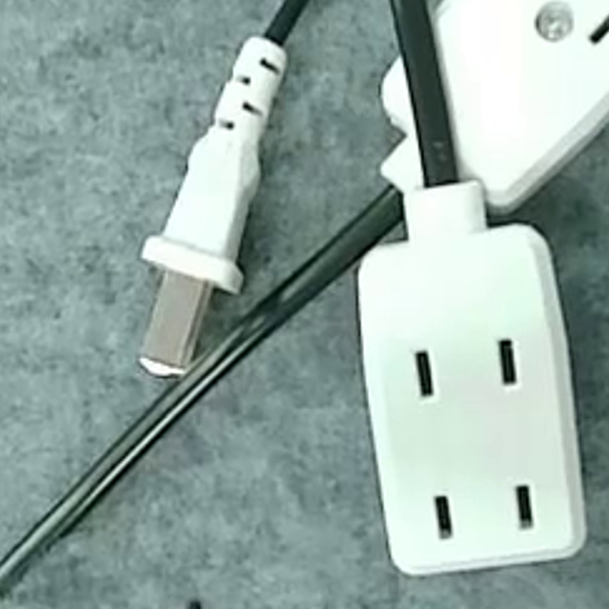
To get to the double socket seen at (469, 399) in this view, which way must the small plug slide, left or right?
right
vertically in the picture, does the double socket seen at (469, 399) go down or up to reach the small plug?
up
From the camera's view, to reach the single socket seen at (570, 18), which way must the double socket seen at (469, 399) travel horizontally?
right
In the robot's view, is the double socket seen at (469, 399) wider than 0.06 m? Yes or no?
no
